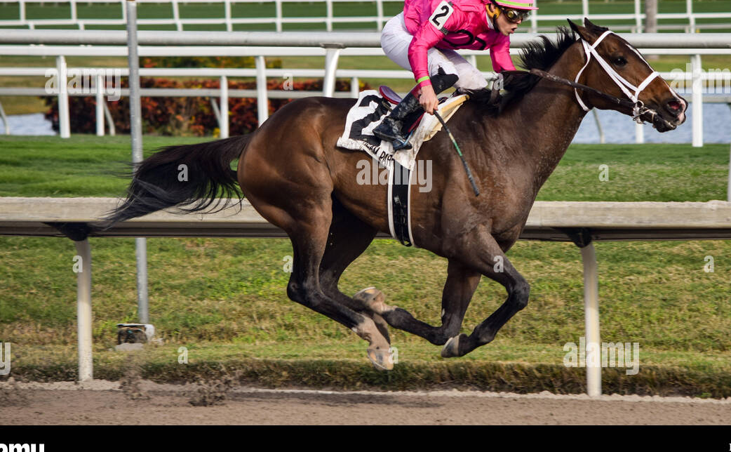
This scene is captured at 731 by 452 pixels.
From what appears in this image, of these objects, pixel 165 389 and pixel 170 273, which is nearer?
pixel 165 389

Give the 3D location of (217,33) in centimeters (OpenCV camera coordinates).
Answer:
(-75, -97, 1073)

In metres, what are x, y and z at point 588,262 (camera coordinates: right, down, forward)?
(0.95, 0.15, 9.08)

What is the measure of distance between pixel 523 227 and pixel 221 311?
3.23 m

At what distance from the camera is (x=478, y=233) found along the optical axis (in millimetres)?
7988

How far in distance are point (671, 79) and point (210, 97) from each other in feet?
29.9

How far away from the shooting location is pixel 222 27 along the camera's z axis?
4957 centimetres

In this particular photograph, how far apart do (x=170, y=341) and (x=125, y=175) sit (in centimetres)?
148

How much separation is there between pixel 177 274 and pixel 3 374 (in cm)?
205

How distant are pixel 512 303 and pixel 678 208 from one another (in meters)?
0.85

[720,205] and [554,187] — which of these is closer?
[720,205]

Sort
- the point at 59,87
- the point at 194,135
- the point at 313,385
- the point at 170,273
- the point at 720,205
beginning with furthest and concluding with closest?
the point at 194,135 > the point at 59,87 > the point at 170,273 > the point at 313,385 > the point at 720,205

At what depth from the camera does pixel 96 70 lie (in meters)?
14.0

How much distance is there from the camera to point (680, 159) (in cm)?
1450

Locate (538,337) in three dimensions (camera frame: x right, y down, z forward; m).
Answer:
(0.85, 0.55, 10.53)

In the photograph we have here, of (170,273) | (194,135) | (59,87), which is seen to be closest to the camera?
(170,273)

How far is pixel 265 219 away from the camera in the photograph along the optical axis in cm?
898

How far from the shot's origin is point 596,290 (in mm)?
9092

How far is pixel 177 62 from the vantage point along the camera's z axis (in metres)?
26.3

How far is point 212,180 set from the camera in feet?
30.2

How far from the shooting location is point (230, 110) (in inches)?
863

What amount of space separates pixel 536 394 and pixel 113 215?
1.99 m

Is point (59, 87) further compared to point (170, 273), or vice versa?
point (59, 87)
